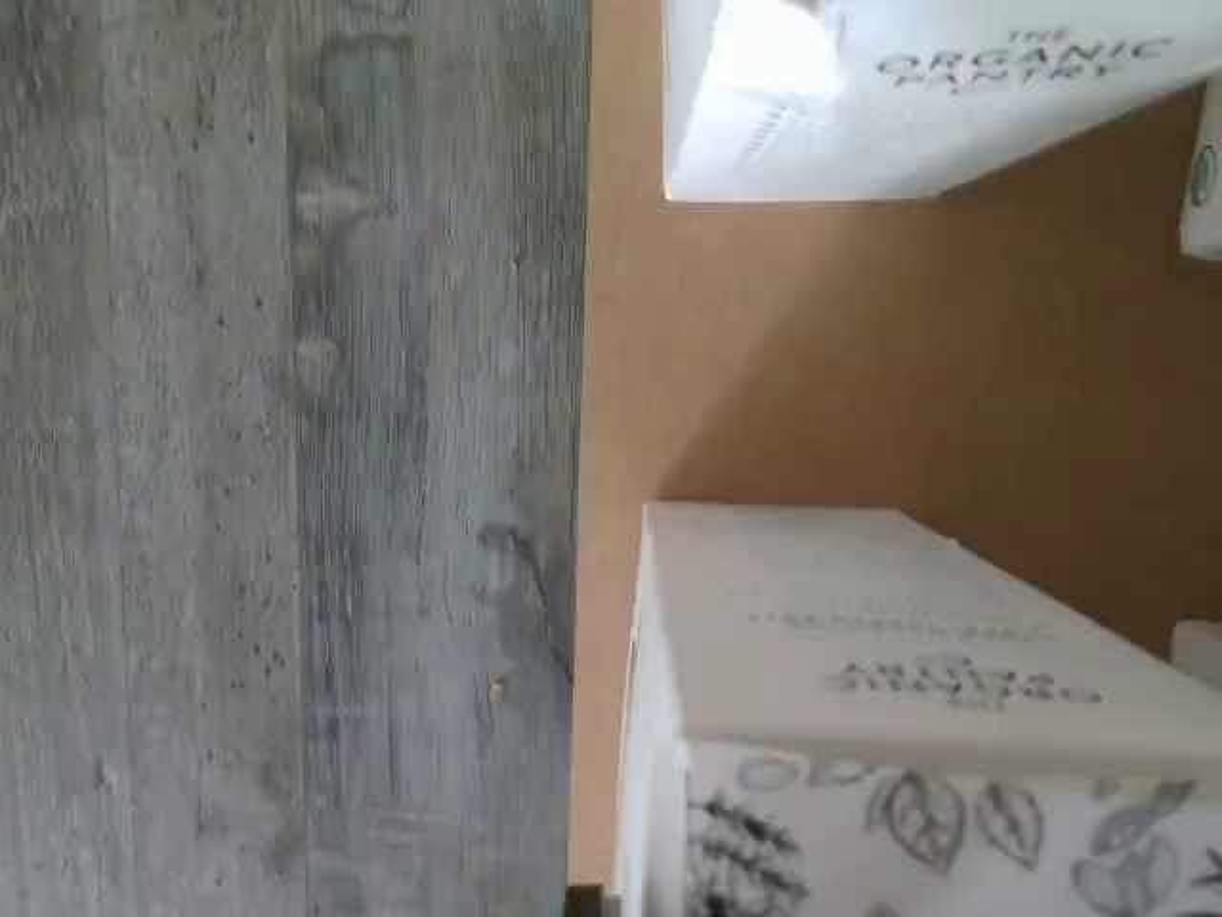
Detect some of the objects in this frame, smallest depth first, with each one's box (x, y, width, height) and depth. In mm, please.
white box: [664, 0, 558, 201], 151 mm
brown cardboard sheet: [571, 0, 651, 881], 287 mm

